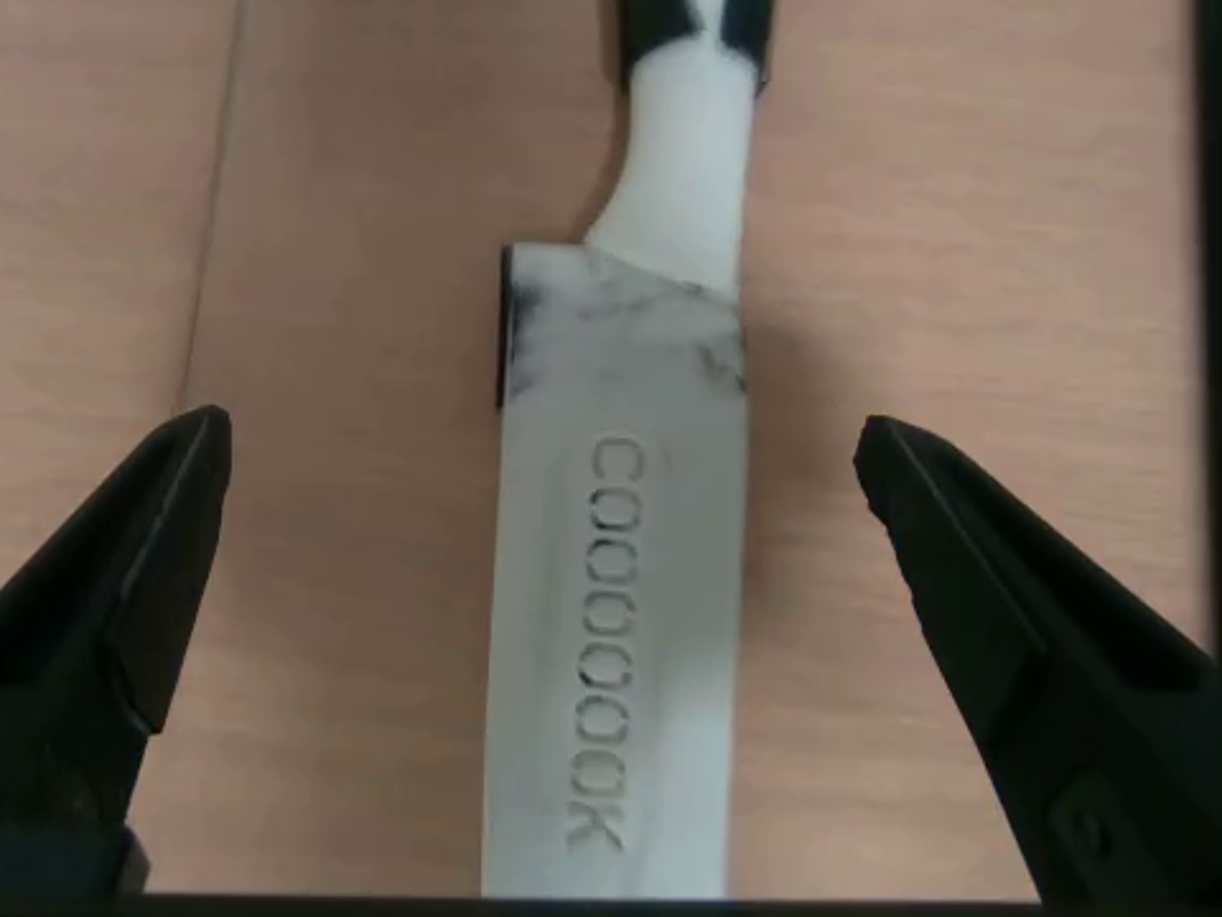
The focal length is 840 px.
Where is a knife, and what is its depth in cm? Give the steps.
Position in the image: (635, 587)
Edge pixels: (502, 442), (746, 454)
Apparent span = √((746 − 502)² + (454 − 442)²) = 244 px
Real span ≈ 4.7 cm
Depth = focal length × real span / apparent span = 840 × 4.7 / 244 = 16.2 cm
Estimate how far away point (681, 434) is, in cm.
15.9
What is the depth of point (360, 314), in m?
0.18
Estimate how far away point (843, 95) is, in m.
0.19
